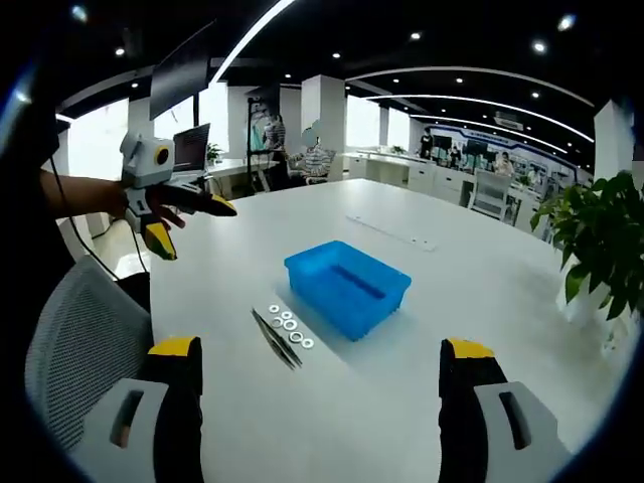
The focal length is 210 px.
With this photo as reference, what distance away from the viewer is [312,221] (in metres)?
0.630

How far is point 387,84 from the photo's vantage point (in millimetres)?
3646

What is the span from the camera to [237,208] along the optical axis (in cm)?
74.8

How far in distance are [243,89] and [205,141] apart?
3.906 metres

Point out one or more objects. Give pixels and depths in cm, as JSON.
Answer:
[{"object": "washers", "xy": [289, 324], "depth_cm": 28.3}]

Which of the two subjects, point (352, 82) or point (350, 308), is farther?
point (352, 82)

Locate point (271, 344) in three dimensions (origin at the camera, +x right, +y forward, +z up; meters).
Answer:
(-0.067, 0.249, -0.128)

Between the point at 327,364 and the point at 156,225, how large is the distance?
268mm

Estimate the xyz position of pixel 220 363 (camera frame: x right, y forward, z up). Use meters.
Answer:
(-0.127, 0.212, -0.146)

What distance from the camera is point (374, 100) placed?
15.544 ft

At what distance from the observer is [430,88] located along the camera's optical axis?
335.1 cm

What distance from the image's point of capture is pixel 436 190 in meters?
2.364

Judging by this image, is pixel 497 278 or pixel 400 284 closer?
pixel 400 284

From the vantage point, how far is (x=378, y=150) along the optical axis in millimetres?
5179

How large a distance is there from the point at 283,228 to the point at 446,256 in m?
0.433

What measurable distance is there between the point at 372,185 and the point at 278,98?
127.1cm

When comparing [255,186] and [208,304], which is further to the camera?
[255,186]

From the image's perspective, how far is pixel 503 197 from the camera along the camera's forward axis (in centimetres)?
170.7
